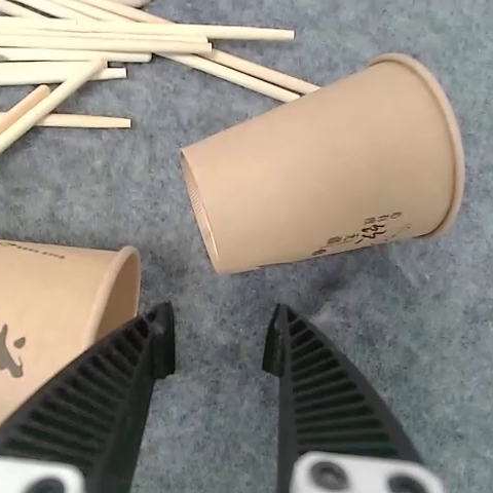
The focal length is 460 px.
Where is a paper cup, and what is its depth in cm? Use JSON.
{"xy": [352, 166], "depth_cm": 15.6}
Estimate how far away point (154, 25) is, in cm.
22.2
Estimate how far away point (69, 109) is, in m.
0.214
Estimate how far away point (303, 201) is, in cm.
15.8
